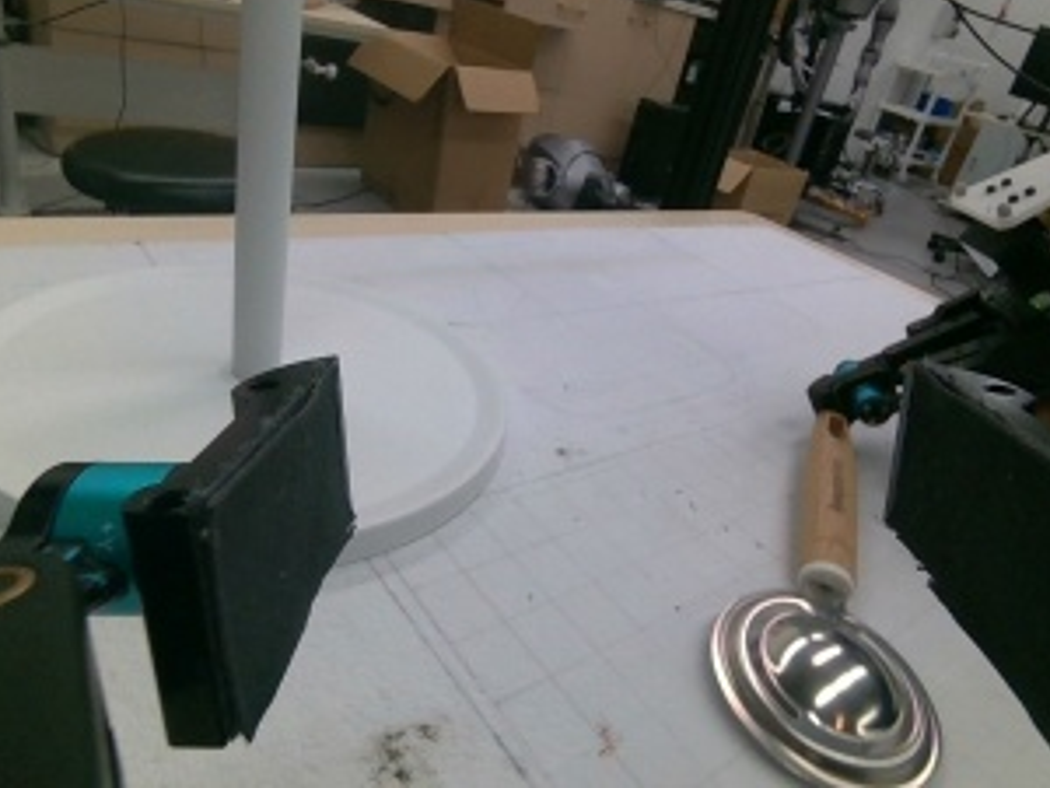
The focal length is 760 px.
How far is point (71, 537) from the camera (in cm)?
7.2
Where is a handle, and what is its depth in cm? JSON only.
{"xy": [827, 488], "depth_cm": 32.1}
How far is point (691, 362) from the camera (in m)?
0.443
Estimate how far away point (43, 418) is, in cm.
25.8
